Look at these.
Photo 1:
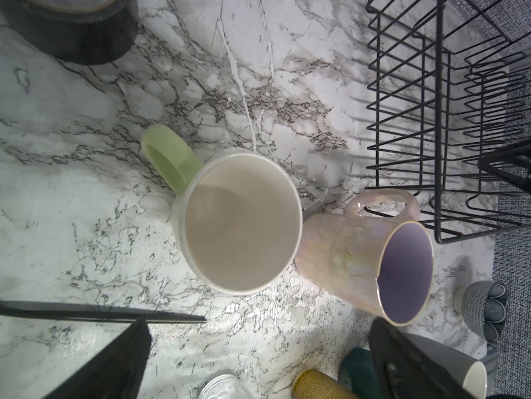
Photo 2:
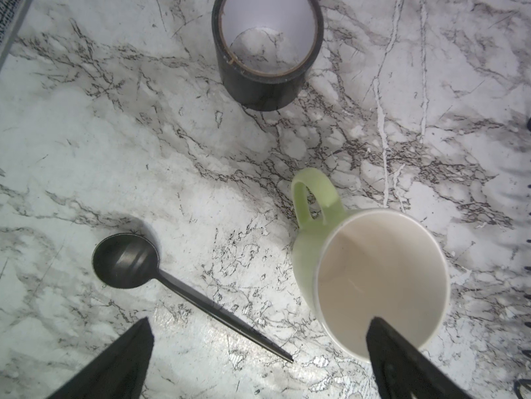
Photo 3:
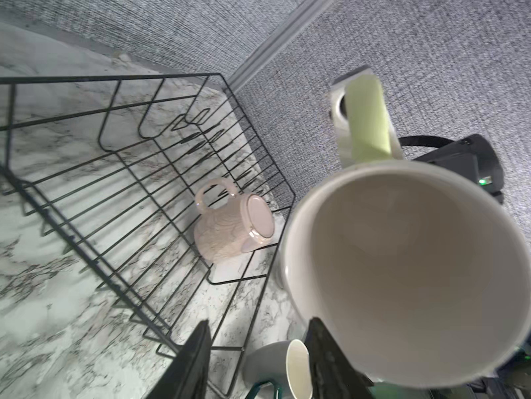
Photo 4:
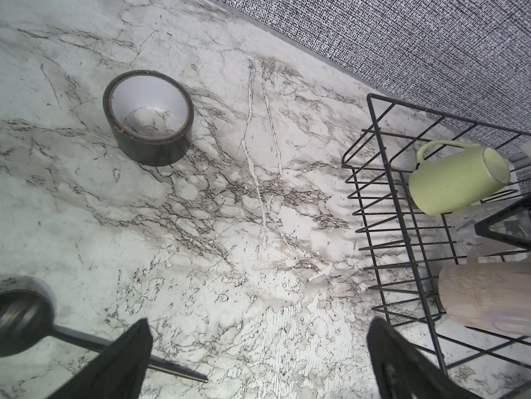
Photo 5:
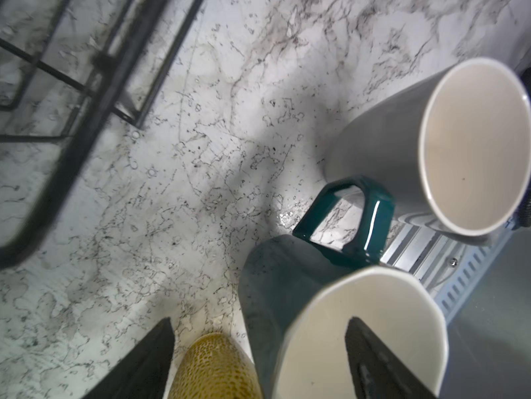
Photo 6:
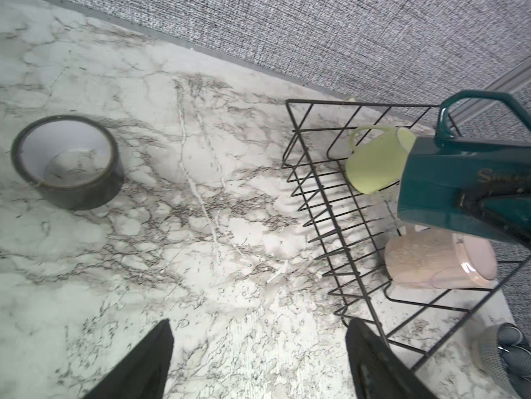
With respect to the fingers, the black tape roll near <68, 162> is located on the left.
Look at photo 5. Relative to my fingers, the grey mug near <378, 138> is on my right.
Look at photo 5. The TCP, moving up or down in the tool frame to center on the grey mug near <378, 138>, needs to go 62 mm up.
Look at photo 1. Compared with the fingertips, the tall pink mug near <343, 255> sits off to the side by 81 mm right.
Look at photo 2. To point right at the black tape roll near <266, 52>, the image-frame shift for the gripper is up.
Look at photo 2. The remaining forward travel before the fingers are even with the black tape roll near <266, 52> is 213 mm.
